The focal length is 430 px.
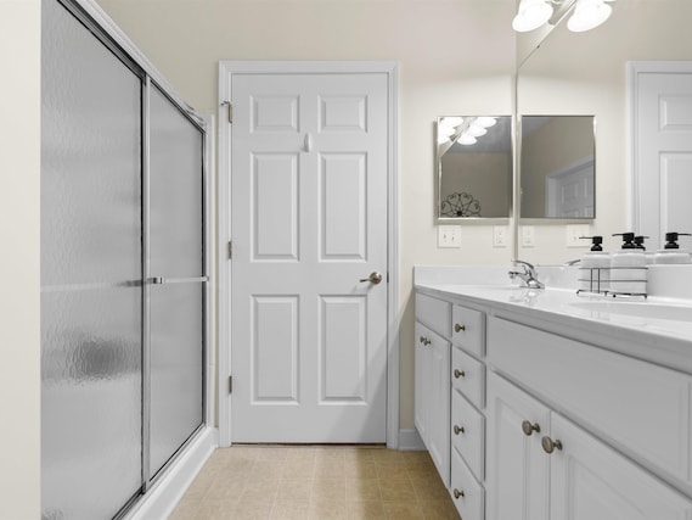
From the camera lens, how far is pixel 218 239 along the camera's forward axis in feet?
7.24

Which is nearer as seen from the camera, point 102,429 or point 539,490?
point 539,490

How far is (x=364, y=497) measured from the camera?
173cm

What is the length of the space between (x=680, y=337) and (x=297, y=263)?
1851 mm

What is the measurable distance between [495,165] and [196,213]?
1532 millimetres

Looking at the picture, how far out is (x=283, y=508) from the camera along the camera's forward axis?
5.38ft

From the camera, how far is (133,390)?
137cm

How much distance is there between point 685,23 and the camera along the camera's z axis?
120 cm

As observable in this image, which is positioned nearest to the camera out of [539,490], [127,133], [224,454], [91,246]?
[539,490]

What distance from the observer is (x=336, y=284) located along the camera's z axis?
2234mm

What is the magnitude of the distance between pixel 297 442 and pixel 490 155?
1775mm

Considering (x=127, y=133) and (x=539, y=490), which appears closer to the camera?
(x=539, y=490)

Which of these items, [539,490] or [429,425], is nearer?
[539,490]

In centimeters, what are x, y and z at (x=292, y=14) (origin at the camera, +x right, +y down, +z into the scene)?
(-28, -126, 222)

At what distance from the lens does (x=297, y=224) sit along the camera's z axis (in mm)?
2227

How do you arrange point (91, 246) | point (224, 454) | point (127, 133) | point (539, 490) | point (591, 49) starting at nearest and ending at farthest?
point (539, 490) < point (91, 246) < point (127, 133) < point (591, 49) < point (224, 454)

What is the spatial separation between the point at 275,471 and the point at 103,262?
1243 mm

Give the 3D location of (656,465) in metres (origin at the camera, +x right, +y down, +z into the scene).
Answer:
(0.38, 0.25, 0.54)

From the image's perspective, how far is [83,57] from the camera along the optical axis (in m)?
1.08

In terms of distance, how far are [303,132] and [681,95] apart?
1.54 meters

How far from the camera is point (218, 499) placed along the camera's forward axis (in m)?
1.70

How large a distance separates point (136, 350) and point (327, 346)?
1021mm

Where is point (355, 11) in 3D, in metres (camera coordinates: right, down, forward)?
(0.05, -1.27, 2.22)
